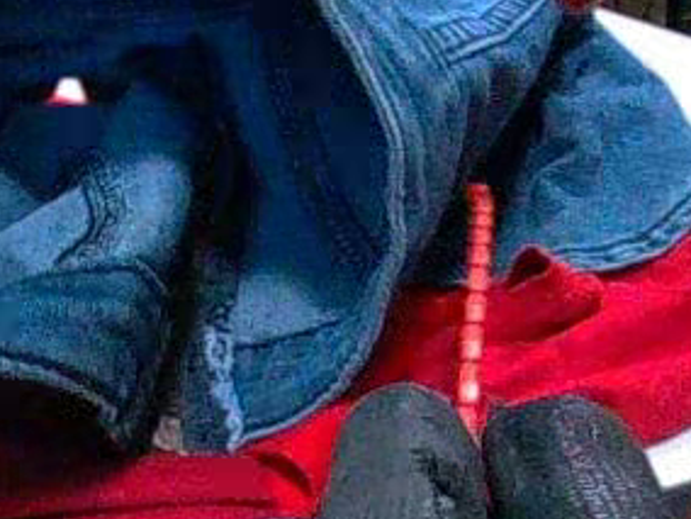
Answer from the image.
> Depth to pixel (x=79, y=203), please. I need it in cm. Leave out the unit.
25.6
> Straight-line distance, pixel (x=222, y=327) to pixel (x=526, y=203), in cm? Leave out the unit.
12.4
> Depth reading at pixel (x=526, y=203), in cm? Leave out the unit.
33.6
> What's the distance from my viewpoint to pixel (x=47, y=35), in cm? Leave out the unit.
30.1
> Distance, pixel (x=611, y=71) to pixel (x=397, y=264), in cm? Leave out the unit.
18.0
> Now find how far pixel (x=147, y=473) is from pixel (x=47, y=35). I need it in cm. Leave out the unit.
14.5
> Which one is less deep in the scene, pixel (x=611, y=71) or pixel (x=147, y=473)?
pixel (x=147, y=473)
